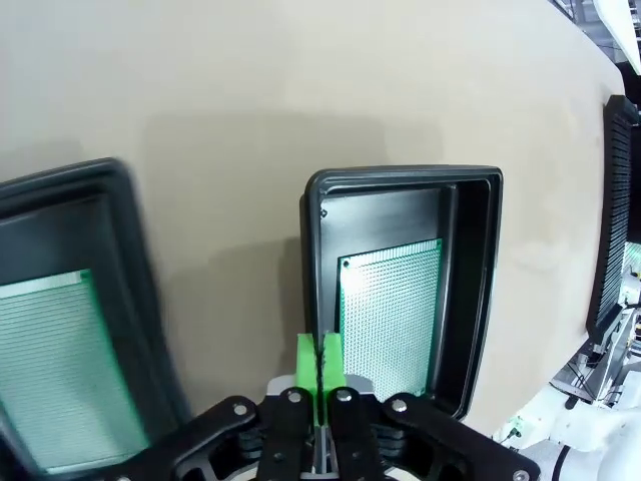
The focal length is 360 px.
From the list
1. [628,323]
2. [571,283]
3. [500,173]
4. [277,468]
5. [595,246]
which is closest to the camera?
[277,468]

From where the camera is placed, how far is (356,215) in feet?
0.541

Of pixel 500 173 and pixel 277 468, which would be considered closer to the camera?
pixel 277 468

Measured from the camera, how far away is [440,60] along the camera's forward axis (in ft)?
0.795

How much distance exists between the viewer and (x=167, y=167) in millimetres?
163

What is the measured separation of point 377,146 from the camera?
22.5 centimetres

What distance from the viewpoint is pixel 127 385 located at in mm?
165

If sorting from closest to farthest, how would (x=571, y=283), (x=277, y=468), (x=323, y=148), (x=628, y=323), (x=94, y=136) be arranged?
(x=277, y=468) < (x=94, y=136) < (x=323, y=148) < (x=571, y=283) < (x=628, y=323)

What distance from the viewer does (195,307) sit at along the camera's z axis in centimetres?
18.3

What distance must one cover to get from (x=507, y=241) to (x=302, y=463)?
32.0 cm

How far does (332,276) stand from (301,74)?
0.375 feet

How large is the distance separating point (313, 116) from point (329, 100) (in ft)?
0.048

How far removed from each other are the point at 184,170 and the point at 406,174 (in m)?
0.105

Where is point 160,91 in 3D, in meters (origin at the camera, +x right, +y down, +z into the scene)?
(-0.078, -0.075, 0.153)

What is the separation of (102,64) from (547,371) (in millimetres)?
665

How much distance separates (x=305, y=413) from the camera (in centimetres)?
10.0

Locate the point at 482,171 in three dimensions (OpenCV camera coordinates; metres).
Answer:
(0.082, -0.037, 0.168)

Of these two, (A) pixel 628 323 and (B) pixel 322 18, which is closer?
(B) pixel 322 18

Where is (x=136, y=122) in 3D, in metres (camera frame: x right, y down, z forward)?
(-0.088, -0.058, 0.150)

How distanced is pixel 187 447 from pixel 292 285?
5.42 inches

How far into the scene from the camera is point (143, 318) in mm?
149

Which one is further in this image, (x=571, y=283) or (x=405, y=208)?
(x=571, y=283)

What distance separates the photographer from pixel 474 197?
0.186m
